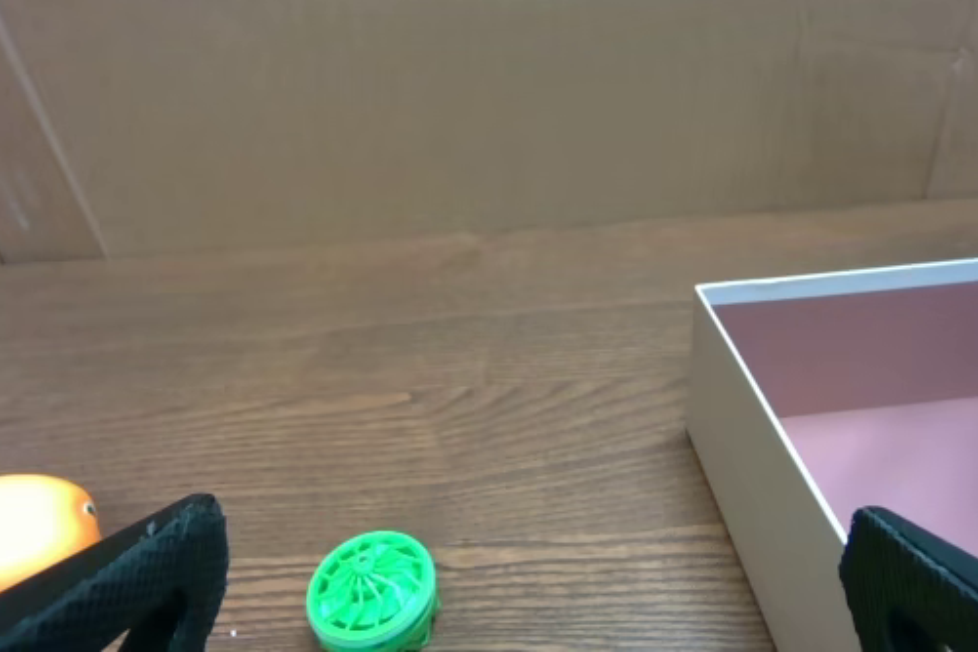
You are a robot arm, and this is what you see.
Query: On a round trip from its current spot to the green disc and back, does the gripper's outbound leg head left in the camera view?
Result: yes
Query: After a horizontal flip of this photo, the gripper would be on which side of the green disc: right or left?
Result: left
